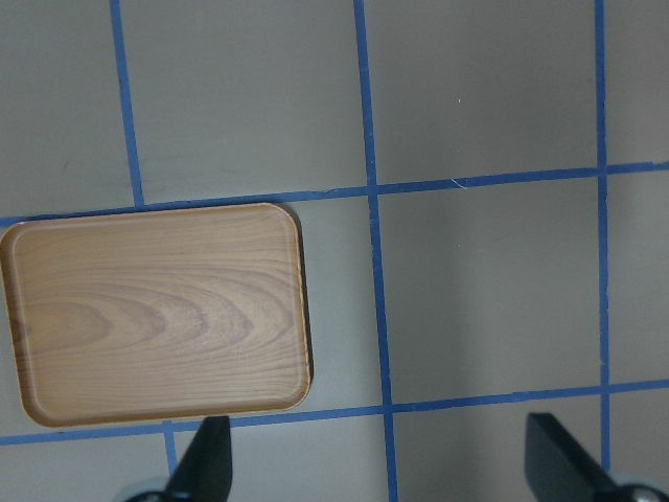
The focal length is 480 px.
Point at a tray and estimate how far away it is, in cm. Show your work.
Location: (158, 314)
Edge pixels: (10, 327), (307, 304)
Size in pixels = √((307 − 10)² + (327 − 304)²) = 298 px
True size ≈ 31.6 cm
Distance = focal length × true size ÷ size in pixels = 480 × 31.6 ÷ 298 = 50.9 cm
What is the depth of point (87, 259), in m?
0.51
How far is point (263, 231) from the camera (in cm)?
50.9
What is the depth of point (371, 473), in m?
0.55
